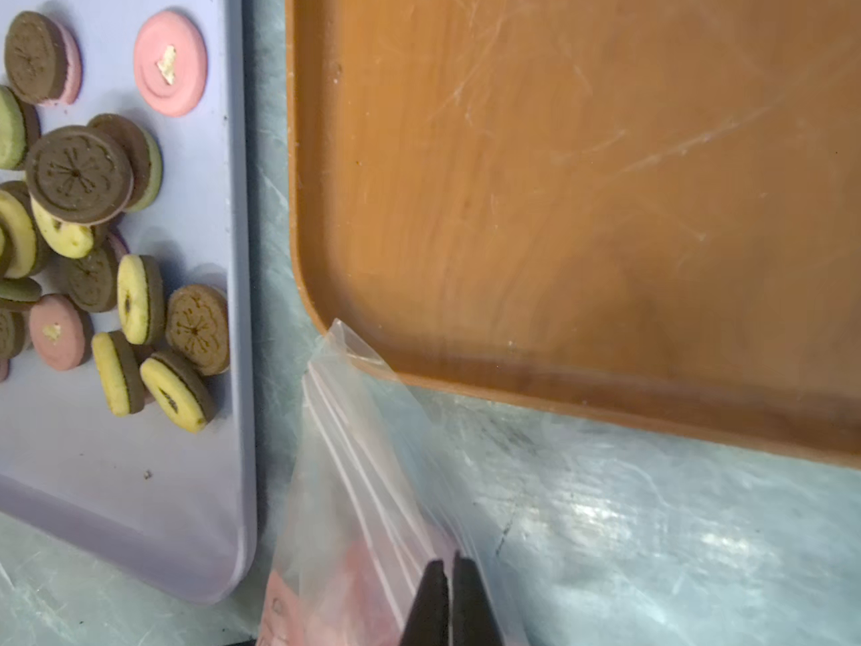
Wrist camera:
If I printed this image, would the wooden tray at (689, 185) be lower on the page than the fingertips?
No
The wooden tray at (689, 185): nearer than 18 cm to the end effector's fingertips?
Yes
